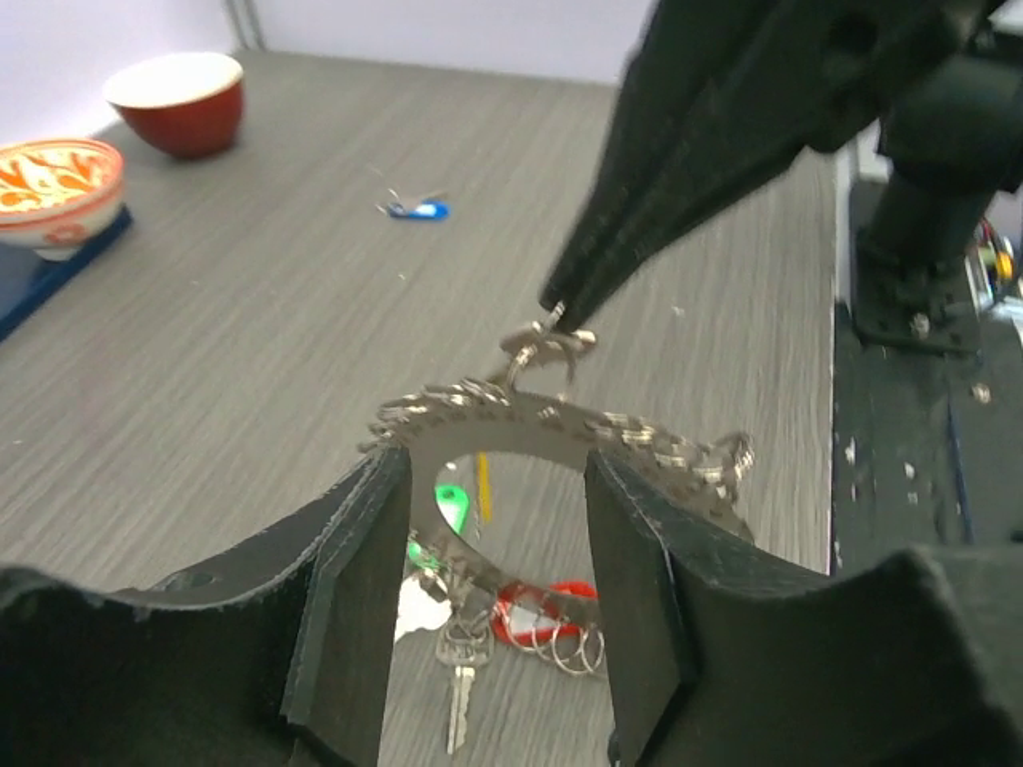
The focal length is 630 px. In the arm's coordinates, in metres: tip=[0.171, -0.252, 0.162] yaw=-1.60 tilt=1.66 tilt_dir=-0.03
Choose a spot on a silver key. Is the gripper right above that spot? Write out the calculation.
Silver key: pixel (464, 647)
Spot straight below the gripper: (530, 686)
Gap right in the image ≈ -0.027 m
Gap up in the image ≈ 0.016 m
Image right, in the arm's axes = (cos(yaw), sin(yaw)) = (cos(-1.60), sin(-1.60)) = (-0.029, -1.000)
Image up, in the arm's axes = (-sin(yaw), cos(yaw)) = (1.000, -0.029)
Move = gap right × image right + gap up × image up = -0.027 × (-0.029, -1.000) + 0.016 × (1.000, -0.029) = (0.017, 0.027) m
Goal = tip + move = (0.171, -0.252) + (0.017, 0.027) = (0.188, -0.225) m
Length of the move = √(0.017² + 0.027²) = 0.032 m
Lined up (within 0.02 m)? 0.032 ≥ 0.02, so no
